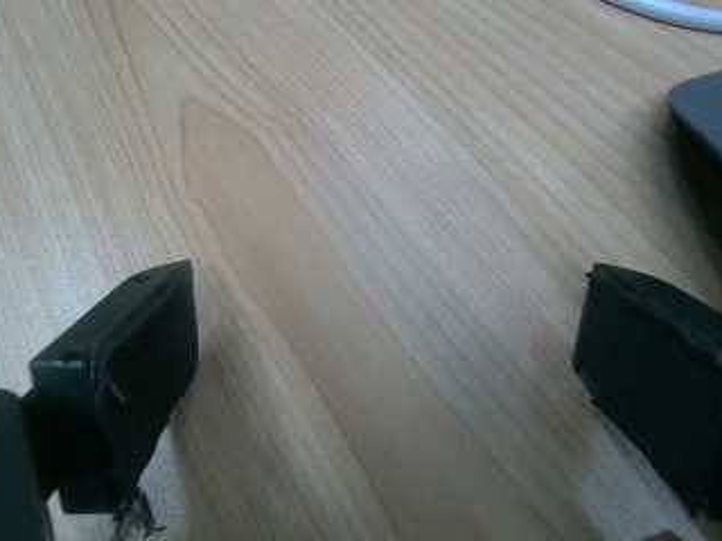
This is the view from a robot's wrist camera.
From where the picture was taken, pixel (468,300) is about 11.3 cm away.
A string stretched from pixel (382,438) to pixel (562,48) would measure 12.9 cm.
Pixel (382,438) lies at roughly 9.8 cm from the camera.
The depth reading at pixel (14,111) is 13.3 cm.
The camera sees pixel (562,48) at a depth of 15.3 cm.
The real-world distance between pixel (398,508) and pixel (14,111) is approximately 14.4 cm.
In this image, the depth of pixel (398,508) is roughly 9.3 cm.
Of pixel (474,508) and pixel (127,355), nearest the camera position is pixel (127,355).
